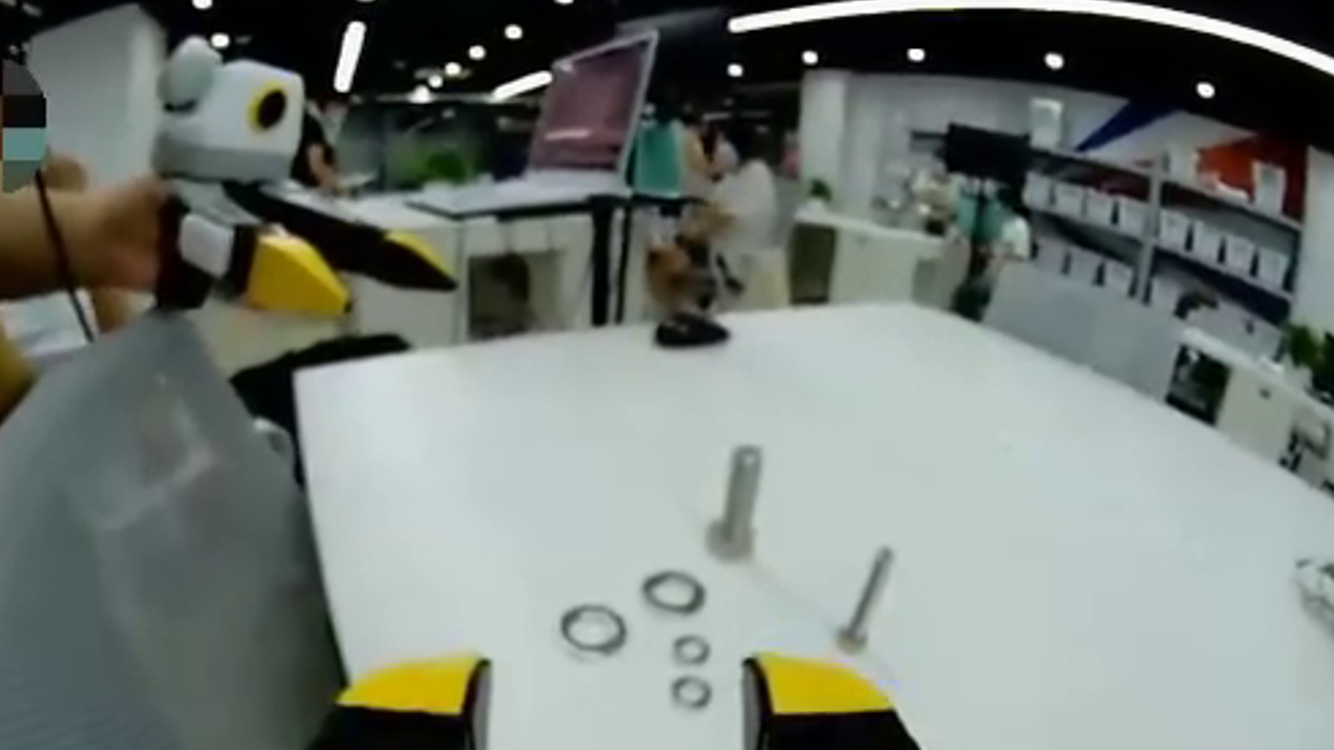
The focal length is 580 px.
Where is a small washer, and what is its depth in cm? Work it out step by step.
Pixel: (593, 629)
Edges: (560, 624), (625, 634)
Size in the image = sqrt((625 - 560)^2 + (634 - 624)^2) = 66 px
Actual size ≈ 3.3 cm
Distance from the camera = focal length * actual size / size in the image = 580 * 3.3 / 66 = 29.0 cm
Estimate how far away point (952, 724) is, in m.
0.20
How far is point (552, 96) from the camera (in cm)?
101.9
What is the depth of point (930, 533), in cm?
34.7
